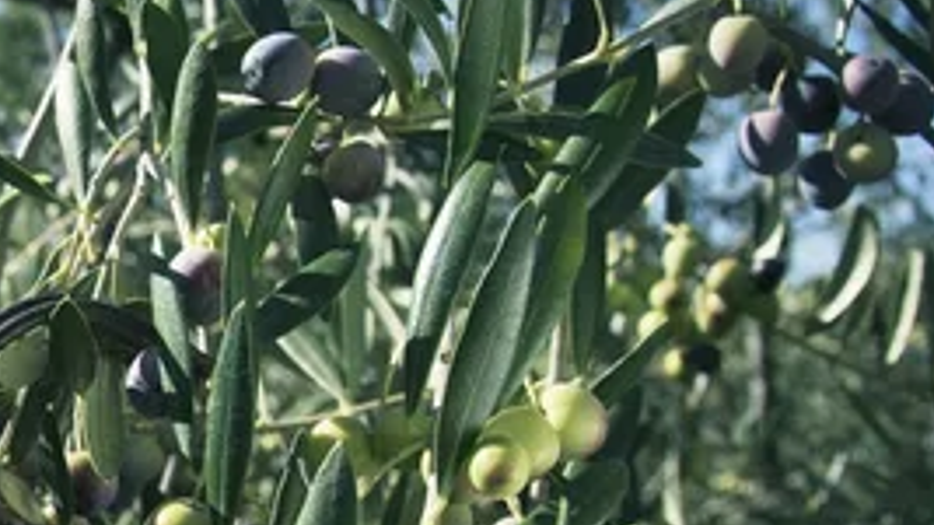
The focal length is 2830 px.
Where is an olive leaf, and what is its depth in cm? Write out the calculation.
Pixel: (487, 341)
Opposite edges: (442, 481), (533, 201)
Apparent span = √((533 − 442)² + (481 − 201)²) = 294 px
Physical span ≈ 5.1 cm
Depth = focal length × physical span ÷ apparent span = 2830 × 5.1 ÷ 294 = 49.1 cm
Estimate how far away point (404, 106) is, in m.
0.546
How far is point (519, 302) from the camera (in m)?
0.483
